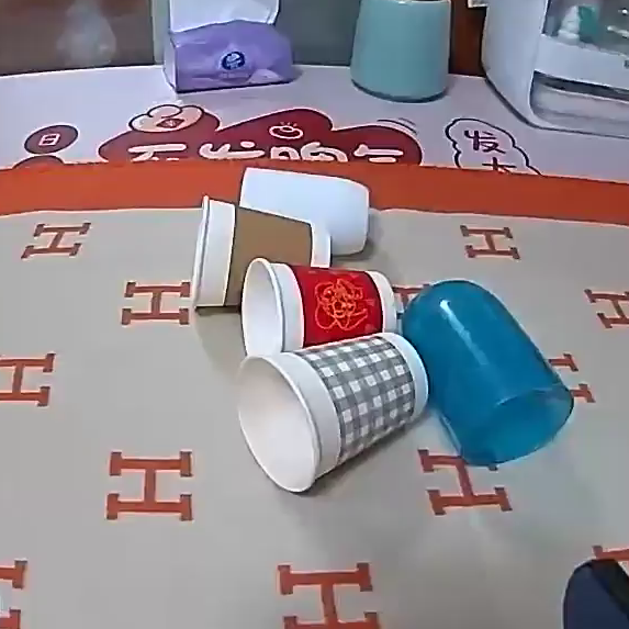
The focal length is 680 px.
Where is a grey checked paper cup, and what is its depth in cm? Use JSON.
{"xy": [321, 405], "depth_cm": 32.0}
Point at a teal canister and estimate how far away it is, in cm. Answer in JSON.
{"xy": [406, 13], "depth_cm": 63.7}
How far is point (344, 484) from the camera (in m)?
0.36
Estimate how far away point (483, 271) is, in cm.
49.8
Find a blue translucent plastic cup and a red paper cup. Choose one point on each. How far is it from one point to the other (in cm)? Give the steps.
Blue translucent plastic cup: pixel (497, 395), depth ≈ 33.6 cm
Red paper cup: pixel (290, 306), depth ≈ 36.9 cm
Offset across the image ≈ 11.7 cm
Depth offset = 36.9 - 33.6 = 3.3 cm
Distance = √(offset across the image² + depth offset²) = √(11.7² + 3.3²) = 12.2 cm
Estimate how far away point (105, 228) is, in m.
0.52
